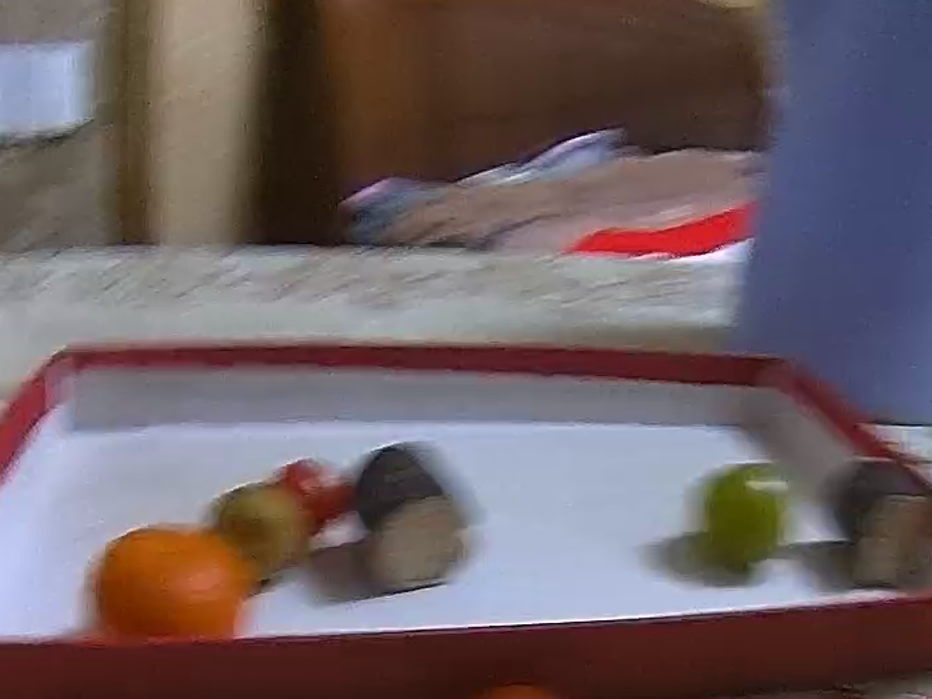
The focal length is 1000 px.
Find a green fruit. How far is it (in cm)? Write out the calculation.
Pixel: (750, 498)
Edges: (744, 464), (744, 571)
Apparent span = 571 - 464 = 107 px
Physical span ≈ 3.6 cm
Distance from the camera = focal length × physical span / apparent span = 1000 × 3.6 / 107 = 33.6 cm
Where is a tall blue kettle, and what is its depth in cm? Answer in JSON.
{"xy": [928, 124], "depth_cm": 45.1}
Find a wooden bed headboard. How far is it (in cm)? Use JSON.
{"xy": [432, 52], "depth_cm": 136.2}
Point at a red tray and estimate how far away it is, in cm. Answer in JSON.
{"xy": [580, 456], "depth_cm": 40.3}
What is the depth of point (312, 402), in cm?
40.0
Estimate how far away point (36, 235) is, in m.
0.965
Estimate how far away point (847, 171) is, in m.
0.472
